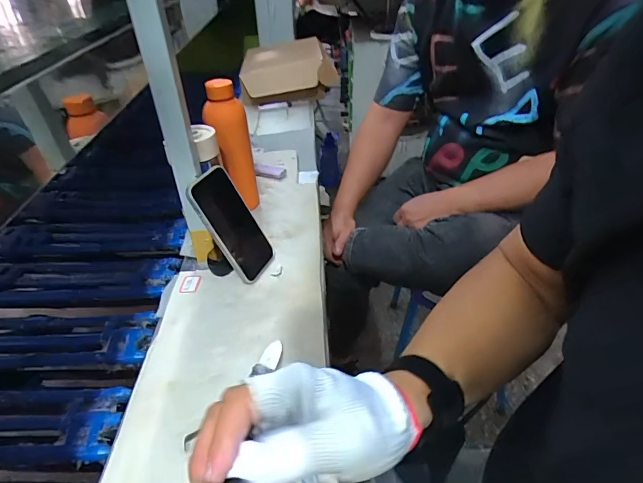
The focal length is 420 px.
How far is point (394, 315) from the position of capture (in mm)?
1486

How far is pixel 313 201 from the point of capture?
2.614 ft

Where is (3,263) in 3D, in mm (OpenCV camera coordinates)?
(-587, 42, 743)

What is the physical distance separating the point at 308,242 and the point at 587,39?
1.702 feet

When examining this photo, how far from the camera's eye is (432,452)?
1.022ft

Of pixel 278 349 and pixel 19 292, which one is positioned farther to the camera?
pixel 19 292

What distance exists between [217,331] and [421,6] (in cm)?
73.8

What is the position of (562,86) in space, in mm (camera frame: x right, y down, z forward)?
(391, -250, 702)

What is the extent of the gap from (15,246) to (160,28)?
22.59 inches

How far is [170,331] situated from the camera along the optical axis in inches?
20.74

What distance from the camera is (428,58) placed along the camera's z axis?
87.9cm

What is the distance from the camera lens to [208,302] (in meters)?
0.57

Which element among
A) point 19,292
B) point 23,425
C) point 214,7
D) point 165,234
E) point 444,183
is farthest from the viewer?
point 214,7

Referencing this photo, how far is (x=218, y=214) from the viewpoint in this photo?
0.57 m

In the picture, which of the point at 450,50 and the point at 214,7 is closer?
the point at 450,50

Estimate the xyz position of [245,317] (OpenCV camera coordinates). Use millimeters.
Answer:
(-101, 101, 542)

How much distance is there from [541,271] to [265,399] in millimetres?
258

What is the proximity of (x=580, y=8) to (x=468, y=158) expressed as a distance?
0.30 meters

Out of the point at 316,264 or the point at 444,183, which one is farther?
the point at 444,183

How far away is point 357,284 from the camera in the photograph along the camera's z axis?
3.177ft

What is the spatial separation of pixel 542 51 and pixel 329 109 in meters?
2.24

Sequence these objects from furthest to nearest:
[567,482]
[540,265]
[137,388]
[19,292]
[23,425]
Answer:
[19,292]
[23,425]
[137,388]
[540,265]
[567,482]

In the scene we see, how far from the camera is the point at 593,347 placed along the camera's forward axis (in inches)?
10.12
